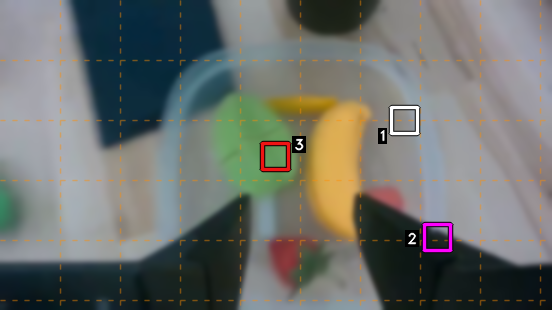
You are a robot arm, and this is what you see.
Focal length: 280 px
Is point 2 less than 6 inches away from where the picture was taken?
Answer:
yes
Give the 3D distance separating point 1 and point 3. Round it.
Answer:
Around 5 inches, point to point.
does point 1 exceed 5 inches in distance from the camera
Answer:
yes
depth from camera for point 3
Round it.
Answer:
I'd say 7 inches.
